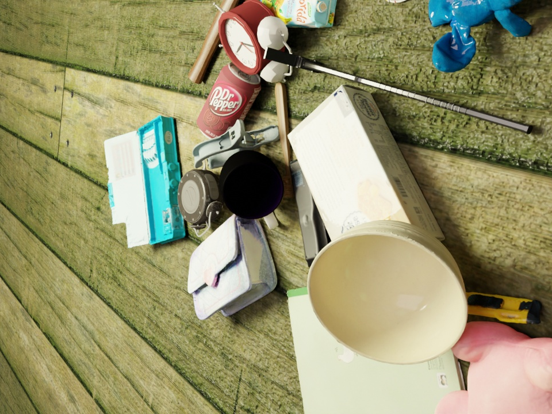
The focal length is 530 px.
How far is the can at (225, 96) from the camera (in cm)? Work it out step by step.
Edge pixels: (242, 71), (209, 138)
True size parallel to the image plane ≈ 11.2 cm
Apparent size = √((242 − 209)² + (138 − 71)²) = 75 px
Depth = focal length × true size / apparent size = 530 × 11.2 / 75 = 79.1 cm
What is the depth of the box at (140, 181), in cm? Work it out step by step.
Edge pixels: (148, 122), (163, 243)
True size parallel to the image plane ≈ 23.2 cm
Apparent size = √((163 − 148)² + (243 − 122)²) = 122 px
Depth = focal length × true size / apparent size = 530 × 23.2 / 122 = 100.8 cm
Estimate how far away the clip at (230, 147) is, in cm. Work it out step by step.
Edge pixels: (194, 165), (277, 126)
True size parallel to the image plane ≈ 14.0 cm
Apparent size = √((277 − 194)² + (165 − 126)²) = 92 px
Depth = focal length × true size / apparent size = 530 × 14.0 / 92 = 80.7 cm
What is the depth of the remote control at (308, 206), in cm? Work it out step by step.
Edge pixels: (293, 160), (310, 265)
True size parallel to the image plane ≈ 14.3 cm
Apparent size = √((310 − 293)² + (265 − 160)²) = 106 px
Depth = focal length × true size / apparent size = 530 × 14.3 / 106 = 71.5 cm
